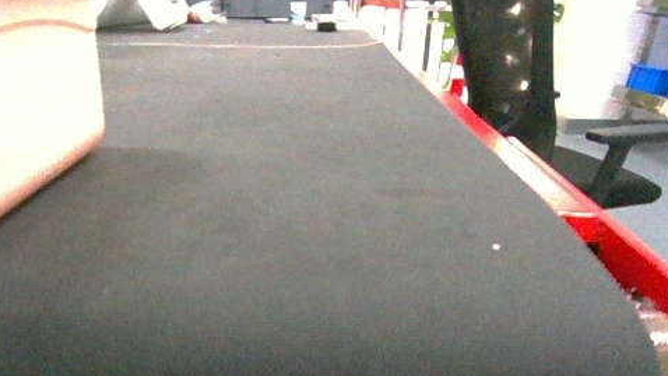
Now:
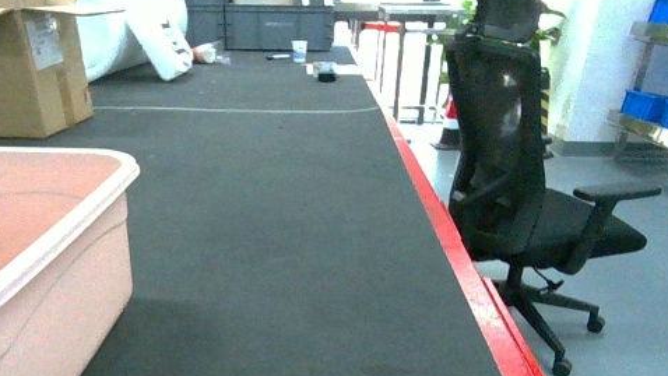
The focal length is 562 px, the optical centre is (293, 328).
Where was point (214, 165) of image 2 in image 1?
[206, 73]
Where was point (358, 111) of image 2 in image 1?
[359, 45]
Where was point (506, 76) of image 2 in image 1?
[516, 6]
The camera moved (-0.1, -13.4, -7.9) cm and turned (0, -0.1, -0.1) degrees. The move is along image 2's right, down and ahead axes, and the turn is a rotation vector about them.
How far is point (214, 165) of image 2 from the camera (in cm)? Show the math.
Same point in image 1: (206, 73)
Lens distortion: small
Without the rotation = (206, 73) rotated by (0, 0.1, 0.1) degrees = (207, 73)
Disparity in y = 73 - 165 = -92 px
Pixels from centre = 73 - 328 = -255 px
Depth = (focal length * move down - pixels from centre * move ahead) / disparity = (562 * (-13.4) - (-255) * (-7.9)) / (-92) = (-7530.8 - 2014.5) / (-92) = -9545.3 / (-92) = 103.8 cm
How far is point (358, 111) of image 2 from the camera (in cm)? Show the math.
Same point in image 1: (359, 45)
Lens distortion: small
Without the rotation = (359, 45) rotated by (0, 0.1, 0.1) degrees = (360, 45)
Disparity in y = 45 - 111 = -66 px
Pixels from centre = 45 - 328 = -283 px
Depth = (focal length * move down - pixels from centre * move ahead) / disparity = (562 * (-13.4) - (-283) * (-7.9)) / (-66) = (-7530.8 - 2235.7) / (-66) = -9766.5 / (-66) = 148.0 cm
